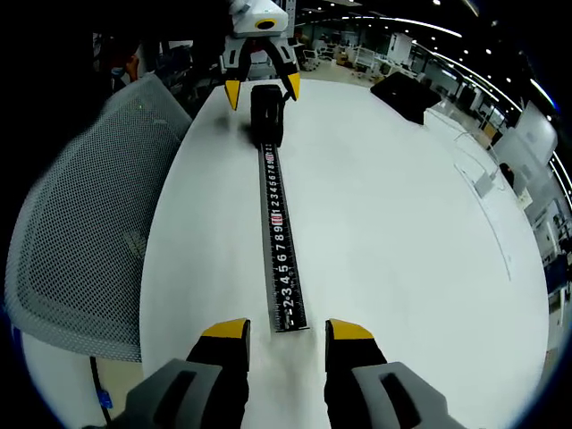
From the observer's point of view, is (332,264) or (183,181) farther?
(183,181)

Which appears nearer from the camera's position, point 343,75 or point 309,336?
point 309,336

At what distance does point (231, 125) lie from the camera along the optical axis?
0.287 m

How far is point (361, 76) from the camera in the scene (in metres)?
2.651

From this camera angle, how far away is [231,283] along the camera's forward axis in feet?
0.507

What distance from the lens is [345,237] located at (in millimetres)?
180

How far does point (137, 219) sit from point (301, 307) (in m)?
0.232

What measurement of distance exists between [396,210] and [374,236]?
0.171 feet

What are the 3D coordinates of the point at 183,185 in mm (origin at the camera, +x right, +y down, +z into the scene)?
(-133, -53, 213)

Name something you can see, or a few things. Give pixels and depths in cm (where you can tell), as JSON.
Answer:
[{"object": "blade", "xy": [279, 242], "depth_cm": 17.3}, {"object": "case", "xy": [266, 111], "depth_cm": 23.2}, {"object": "grey mesh chair", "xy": [81, 232]}]

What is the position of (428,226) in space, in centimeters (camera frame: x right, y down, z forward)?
(17.6, 0.0, 18.9)

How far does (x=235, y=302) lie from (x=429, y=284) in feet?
0.641

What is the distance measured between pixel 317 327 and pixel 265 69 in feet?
4.488

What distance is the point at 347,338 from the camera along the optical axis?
80mm

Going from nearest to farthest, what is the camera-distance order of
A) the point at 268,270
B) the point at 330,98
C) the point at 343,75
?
the point at 268,270
the point at 330,98
the point at 343,75

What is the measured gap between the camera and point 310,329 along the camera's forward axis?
138 millimetres

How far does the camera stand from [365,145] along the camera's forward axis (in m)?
0.259

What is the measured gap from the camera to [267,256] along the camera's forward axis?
0.547 feet
